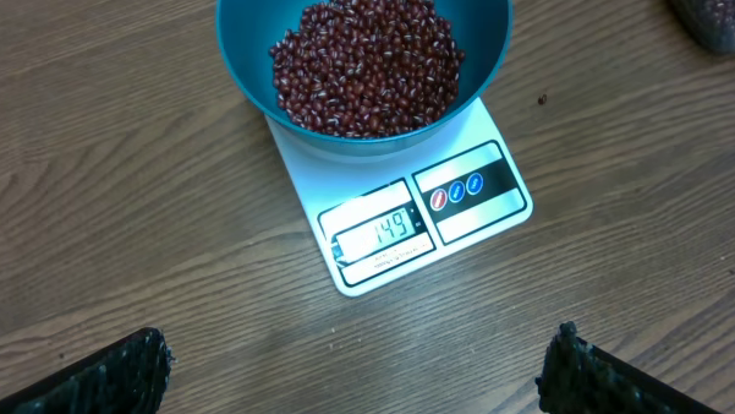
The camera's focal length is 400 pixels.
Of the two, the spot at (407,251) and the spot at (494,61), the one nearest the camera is the spot at (494,61).
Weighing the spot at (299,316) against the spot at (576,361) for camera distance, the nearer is the spot at (576,361).
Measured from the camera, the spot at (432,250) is 27.7 centimetres away.
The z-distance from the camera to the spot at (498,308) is 28.2 centimetres.
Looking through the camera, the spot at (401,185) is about 28.4 centimetres away.
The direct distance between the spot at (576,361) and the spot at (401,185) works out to 20.7 centimetres.
